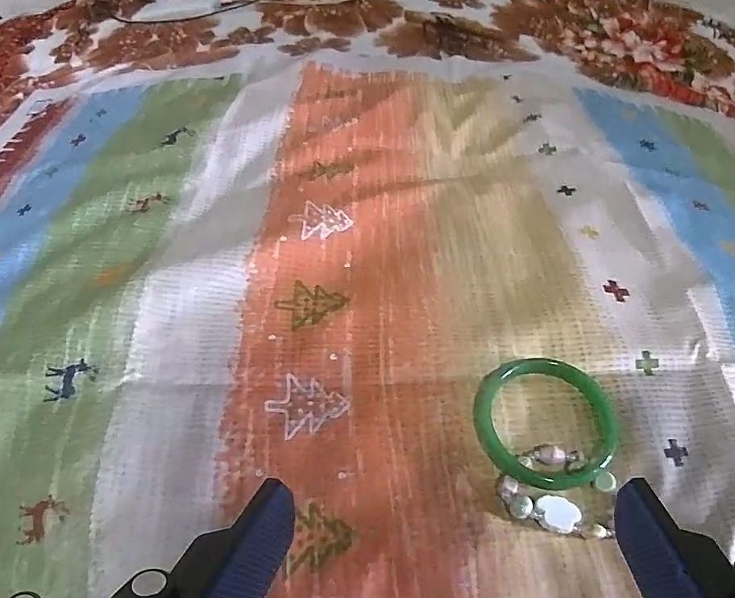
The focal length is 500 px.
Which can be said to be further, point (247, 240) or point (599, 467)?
point (247, 240)

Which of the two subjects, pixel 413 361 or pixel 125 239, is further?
pixel 125 239

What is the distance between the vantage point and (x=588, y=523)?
0.196 meters

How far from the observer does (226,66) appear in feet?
1.728

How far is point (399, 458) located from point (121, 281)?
0.691ft

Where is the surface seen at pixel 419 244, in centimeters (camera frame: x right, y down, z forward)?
(3.3, -3.6, 32.3)

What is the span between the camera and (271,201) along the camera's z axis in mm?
351

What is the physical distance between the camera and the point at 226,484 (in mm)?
211

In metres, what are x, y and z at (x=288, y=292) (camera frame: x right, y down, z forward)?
(-0.047, -0.004, 0.294)

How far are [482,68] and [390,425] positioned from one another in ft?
1.541

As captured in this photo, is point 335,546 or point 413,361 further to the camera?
point 413,361

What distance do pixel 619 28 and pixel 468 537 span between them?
80.9cm

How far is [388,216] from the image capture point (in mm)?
342

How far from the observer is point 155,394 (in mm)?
243

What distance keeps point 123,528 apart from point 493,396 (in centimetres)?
19.4

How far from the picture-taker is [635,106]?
515mm

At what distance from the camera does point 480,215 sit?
0.347 m

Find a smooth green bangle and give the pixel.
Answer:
(546, 424)
